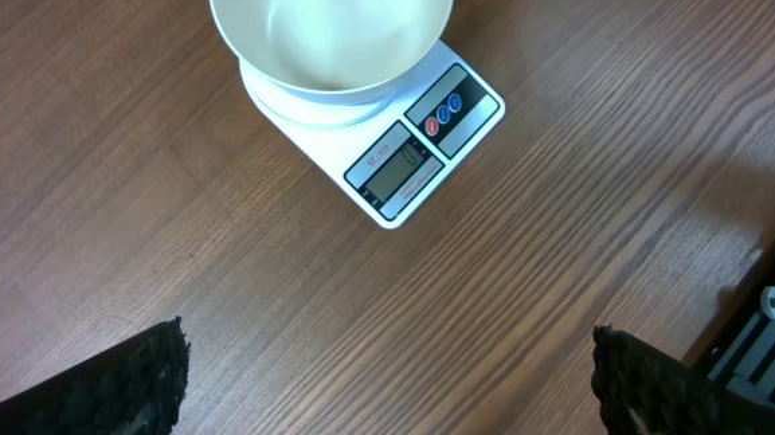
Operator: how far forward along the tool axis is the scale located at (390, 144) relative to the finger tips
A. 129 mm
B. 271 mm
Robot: B
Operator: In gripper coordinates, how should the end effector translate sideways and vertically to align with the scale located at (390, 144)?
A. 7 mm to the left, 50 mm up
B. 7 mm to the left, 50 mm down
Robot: B
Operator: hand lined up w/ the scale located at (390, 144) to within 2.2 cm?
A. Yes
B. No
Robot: B
